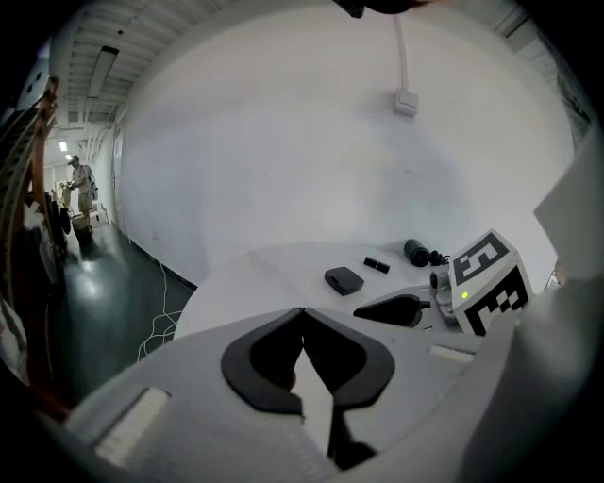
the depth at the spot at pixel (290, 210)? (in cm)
It's 60 cm away.
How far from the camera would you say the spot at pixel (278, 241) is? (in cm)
Looks like 66 cm.
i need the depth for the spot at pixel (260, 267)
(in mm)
It's 315 mm away.
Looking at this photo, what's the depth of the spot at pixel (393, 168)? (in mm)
It's roughly 441 mm from the lens.
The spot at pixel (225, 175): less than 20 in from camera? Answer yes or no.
no
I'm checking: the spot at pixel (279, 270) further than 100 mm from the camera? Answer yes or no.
yes
